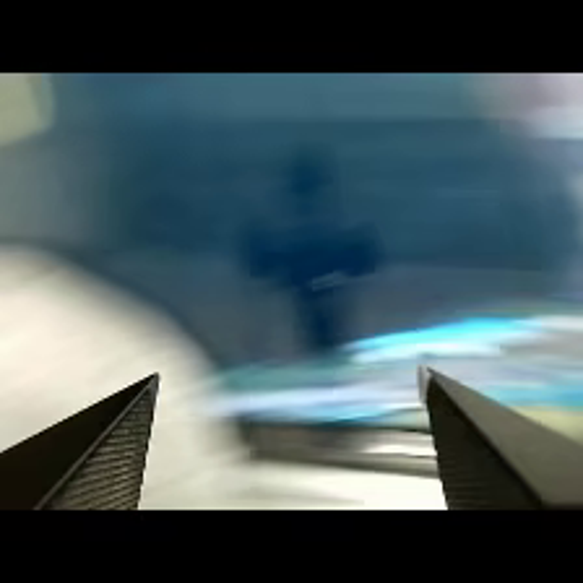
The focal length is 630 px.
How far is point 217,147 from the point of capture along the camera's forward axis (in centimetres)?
33.2

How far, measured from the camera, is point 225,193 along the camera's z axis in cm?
33.8

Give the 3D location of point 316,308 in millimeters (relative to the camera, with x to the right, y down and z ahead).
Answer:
(24, 4, 346)

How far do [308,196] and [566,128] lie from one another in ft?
0.426

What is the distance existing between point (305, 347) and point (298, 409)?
1.45 inches

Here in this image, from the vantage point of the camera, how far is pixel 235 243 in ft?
1.125

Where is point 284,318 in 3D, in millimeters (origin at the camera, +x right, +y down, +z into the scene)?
(7, 10, 348)

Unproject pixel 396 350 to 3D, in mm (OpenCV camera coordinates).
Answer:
(68, 27, 344)

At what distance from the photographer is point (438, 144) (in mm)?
317

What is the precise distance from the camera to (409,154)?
0.321m

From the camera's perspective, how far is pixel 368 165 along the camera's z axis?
0.326 metres

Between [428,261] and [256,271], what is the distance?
9.3 centimetres

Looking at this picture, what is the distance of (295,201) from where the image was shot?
0.335m

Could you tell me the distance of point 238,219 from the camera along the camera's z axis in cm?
34.0

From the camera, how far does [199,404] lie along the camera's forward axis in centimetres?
36.2

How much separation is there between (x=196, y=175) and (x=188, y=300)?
0.069m

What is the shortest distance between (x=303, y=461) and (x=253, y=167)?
0.168 meters
